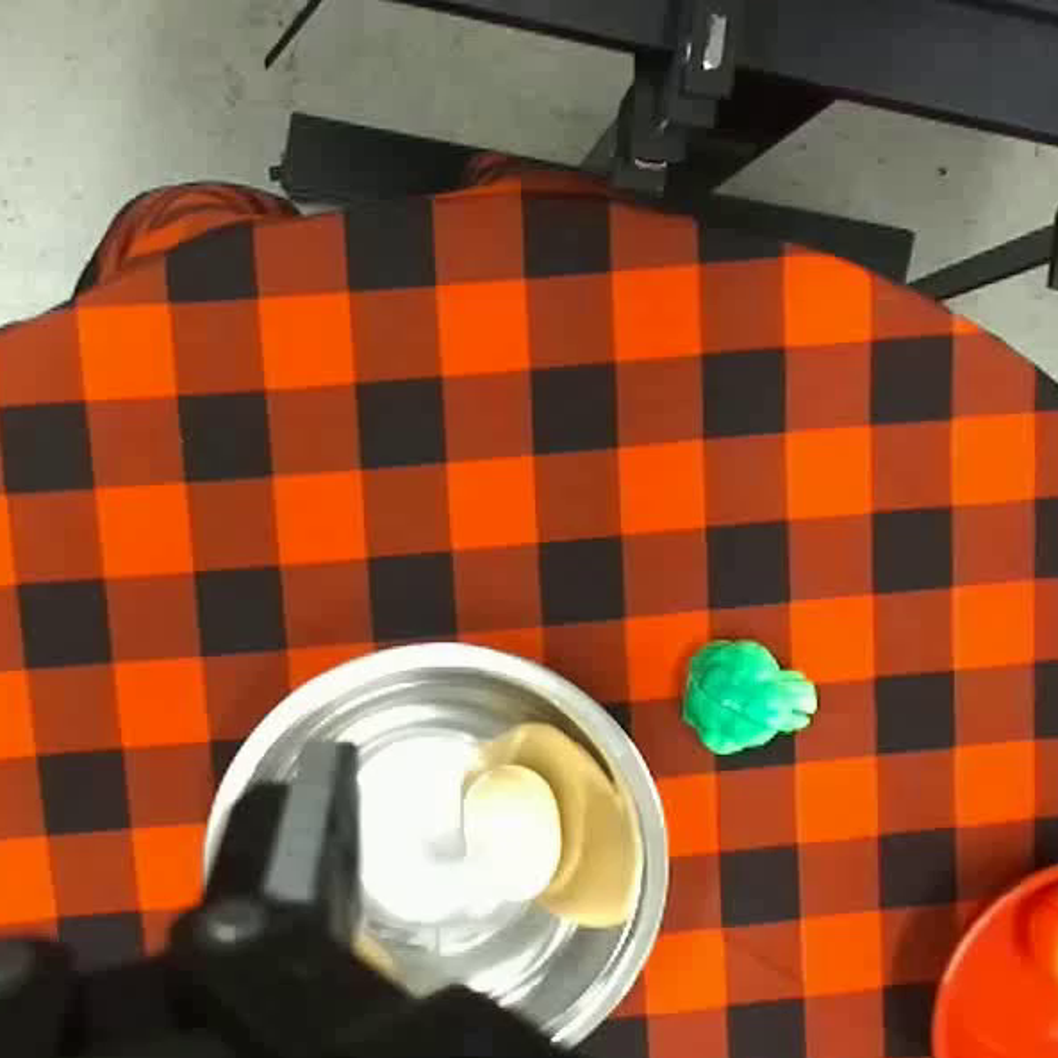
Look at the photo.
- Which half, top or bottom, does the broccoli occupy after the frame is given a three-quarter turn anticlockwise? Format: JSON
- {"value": "bottom"}
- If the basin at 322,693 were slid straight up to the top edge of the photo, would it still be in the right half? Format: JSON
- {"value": "no"}
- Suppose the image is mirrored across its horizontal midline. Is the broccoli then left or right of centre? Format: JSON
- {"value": "right"}
